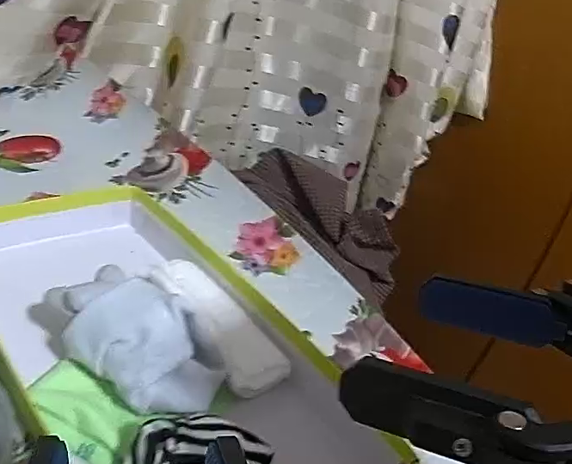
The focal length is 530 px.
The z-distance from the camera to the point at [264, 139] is 88.8 cm.
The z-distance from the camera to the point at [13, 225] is 32.6 cm.
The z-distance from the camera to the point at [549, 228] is 89.6 cm.
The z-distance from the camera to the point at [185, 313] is 25.1 cm.
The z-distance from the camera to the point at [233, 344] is 28.2 cm.
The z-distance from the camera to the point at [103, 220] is 38.2 cm.
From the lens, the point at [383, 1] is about 76.4 cm away.
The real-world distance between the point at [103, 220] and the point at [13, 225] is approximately 7.3 cm.
